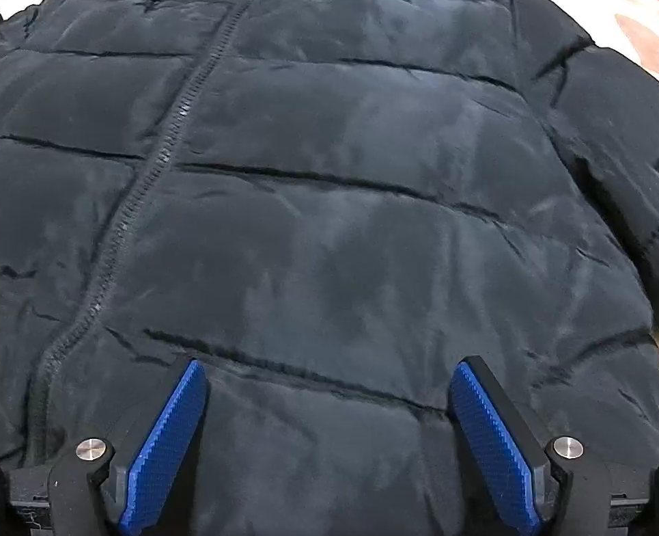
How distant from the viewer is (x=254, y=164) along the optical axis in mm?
173

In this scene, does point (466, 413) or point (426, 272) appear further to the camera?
point (426, 272)

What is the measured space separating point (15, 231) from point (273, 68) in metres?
0.16

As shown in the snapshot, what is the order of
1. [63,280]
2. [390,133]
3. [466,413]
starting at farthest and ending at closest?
[390,133] → [63,280] → [466,413]

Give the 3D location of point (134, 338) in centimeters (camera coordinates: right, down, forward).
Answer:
(-7.0, 2.5, 13.7)

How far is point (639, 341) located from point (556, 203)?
0.07 m

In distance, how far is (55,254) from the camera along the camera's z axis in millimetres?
156

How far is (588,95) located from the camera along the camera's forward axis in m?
0.18

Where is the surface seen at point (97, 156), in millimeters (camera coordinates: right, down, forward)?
(-116, -55, 182)

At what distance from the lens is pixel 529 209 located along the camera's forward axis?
0.525 ft

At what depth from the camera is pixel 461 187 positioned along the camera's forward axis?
164mm

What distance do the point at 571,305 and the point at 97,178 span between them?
0.21 metres

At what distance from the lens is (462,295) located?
142 millimetres

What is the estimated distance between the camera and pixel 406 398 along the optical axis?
4.87 inches

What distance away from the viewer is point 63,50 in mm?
215

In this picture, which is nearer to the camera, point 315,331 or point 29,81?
point 315,331

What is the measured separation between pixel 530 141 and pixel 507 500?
0.16 metres

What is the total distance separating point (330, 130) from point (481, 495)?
154mm

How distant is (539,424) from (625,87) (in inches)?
8.36

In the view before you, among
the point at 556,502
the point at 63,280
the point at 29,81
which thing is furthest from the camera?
the point at 29,81

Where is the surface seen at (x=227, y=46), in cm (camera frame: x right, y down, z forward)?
(-5.9, -12.8, 21.5)

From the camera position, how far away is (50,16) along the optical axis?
0.766 feet
